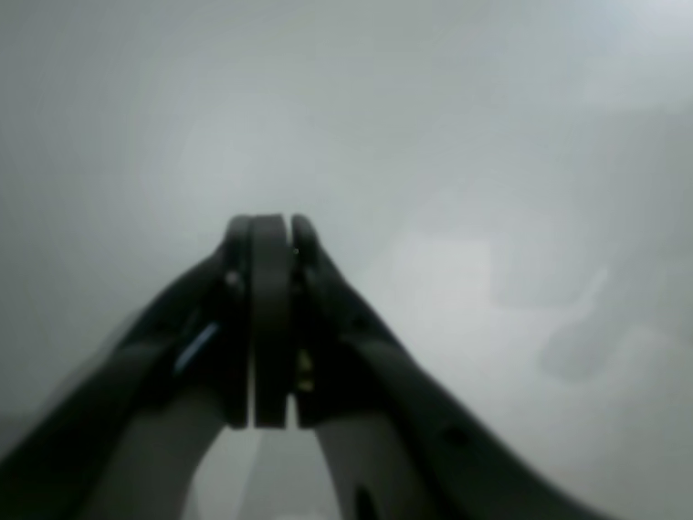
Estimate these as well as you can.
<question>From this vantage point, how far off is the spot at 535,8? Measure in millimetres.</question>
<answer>226</answer>
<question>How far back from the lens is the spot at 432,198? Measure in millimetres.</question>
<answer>199</answer>
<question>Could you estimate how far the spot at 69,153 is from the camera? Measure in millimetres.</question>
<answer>178</answer>
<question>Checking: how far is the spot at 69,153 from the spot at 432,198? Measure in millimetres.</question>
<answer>141</answer>
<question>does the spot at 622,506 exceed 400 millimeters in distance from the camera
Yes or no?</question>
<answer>no</answer>
